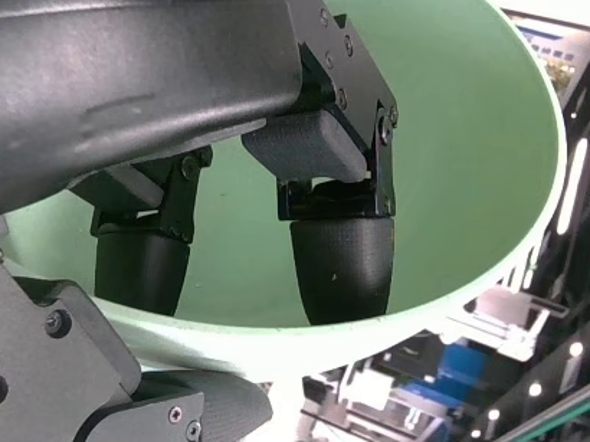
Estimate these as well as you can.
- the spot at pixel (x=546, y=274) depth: 667 cm.
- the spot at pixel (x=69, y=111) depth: 7 cm.
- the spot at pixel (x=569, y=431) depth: 580 cm.
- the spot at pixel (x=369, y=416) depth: 639 cm.
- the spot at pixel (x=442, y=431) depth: 661 cm.
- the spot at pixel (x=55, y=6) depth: 6 cm.
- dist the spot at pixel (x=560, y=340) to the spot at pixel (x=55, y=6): 728 cm.
